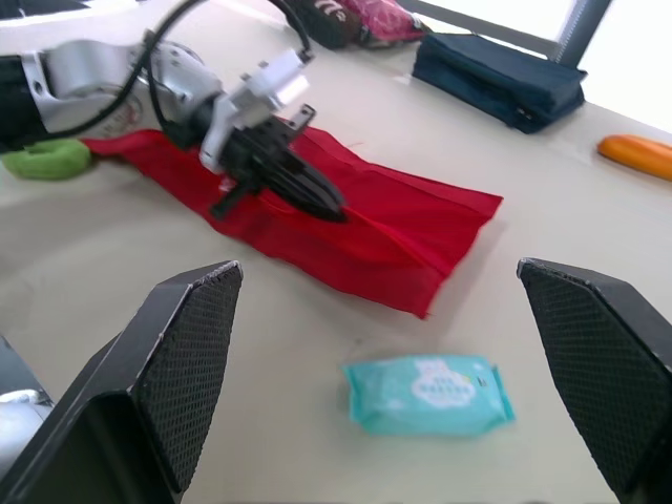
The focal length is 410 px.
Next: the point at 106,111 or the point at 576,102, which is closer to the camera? The point at 106,111
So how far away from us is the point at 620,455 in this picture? 6.6 centimeters
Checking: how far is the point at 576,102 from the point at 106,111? 57.7 centimeters
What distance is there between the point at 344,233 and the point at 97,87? 20.9 centimeters
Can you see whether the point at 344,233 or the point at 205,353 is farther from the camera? The point at 344,233
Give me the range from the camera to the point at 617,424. 6.7 centimeters
